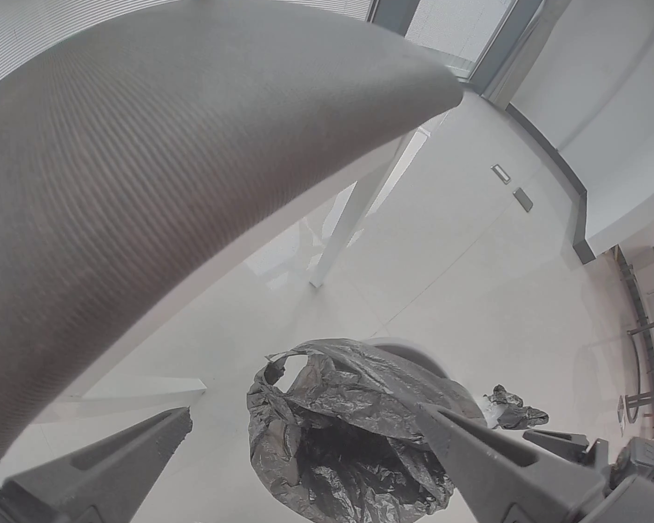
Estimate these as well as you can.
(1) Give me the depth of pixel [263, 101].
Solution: 66 mm
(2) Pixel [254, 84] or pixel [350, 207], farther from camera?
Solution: pixel [350, 207]
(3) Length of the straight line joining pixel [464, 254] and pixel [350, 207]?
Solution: 565 mm
